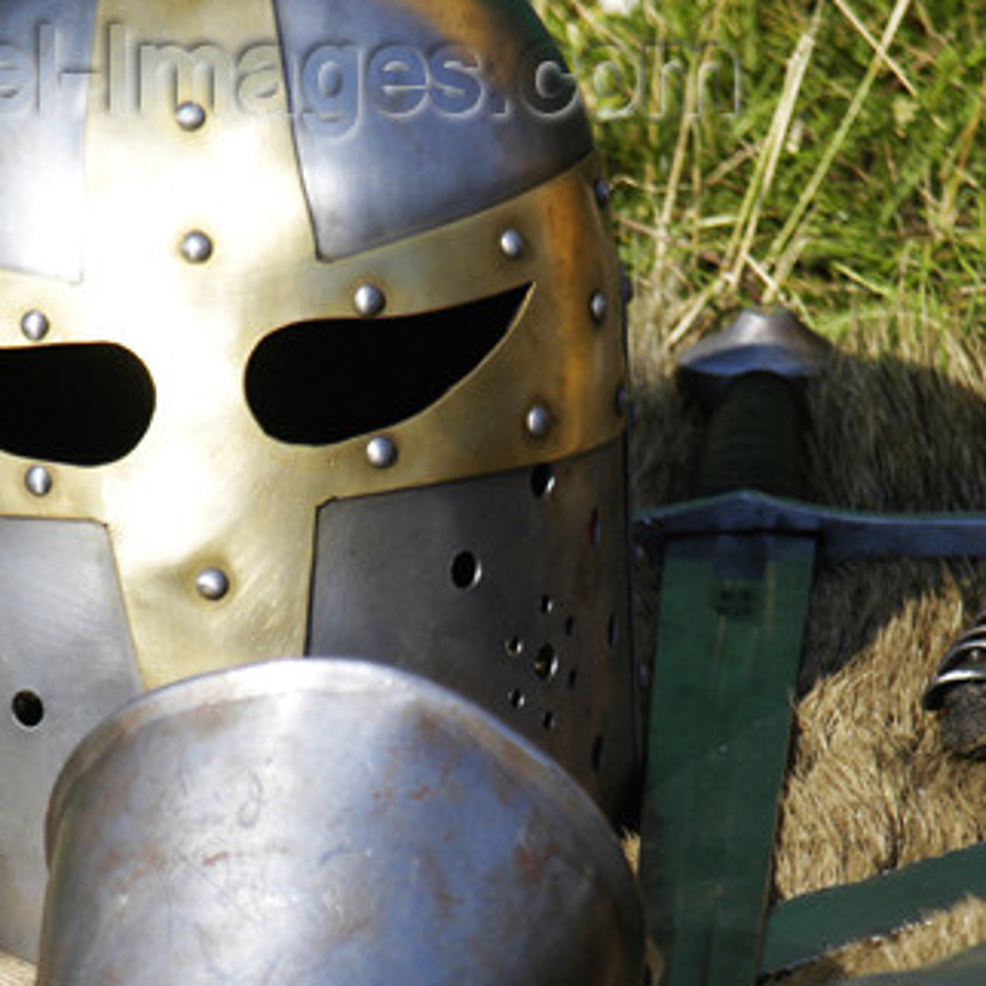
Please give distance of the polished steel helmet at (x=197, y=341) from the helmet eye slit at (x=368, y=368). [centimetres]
about 12.5 cm
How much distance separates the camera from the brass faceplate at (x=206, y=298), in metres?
about 1.012 m
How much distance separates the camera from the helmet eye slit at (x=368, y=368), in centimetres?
about 112.8 cm
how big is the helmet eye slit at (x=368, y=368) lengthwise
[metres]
about 0.084 m
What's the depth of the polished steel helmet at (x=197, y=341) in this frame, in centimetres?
about 101.3 cm
